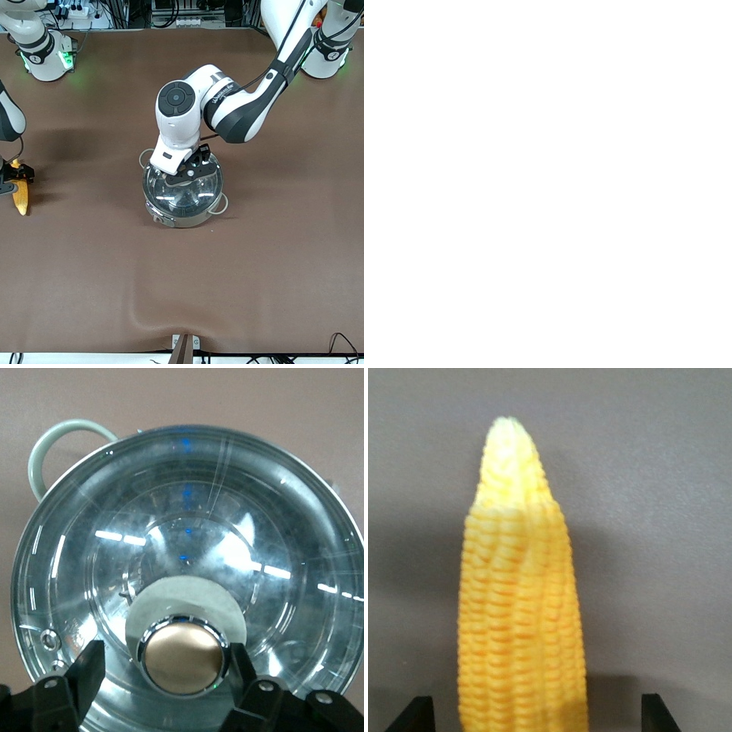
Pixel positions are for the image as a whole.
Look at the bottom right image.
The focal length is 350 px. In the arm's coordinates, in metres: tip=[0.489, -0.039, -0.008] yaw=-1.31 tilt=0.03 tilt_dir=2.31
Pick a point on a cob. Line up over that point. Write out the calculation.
Cob: pixel (519, 644)
Going straight down, the gripper lands at: (539, 700)
Gap right in the picture ≈ -0.002 m
Gap up in the picture ≈ 0.042 m
Picture right, in the arm's axes = (cos(yaw), sin(yaw)) = (cos(-1.31), sin(-1.31)) = (0.258, -0.966)
Picture up, in the arm's axes = (-sin(yaw), cos(yaw)) = (0.966, 0.258)
Move = gap right × picture right + gap up × picture up = -0.002 × (0.258, -0.966) + 0.042 × (0.966, 0.258) = (0.040, 0.013) m
New position = tip + move = (0.489, -0.039) + (0.040, 0.013) = (0.529, -0.026) m
Distance to move = √(0.040² + 0.013²) = 0.042 m
Lined up already (within 0.02 m)? 0.042 ≥ 0.02, so no
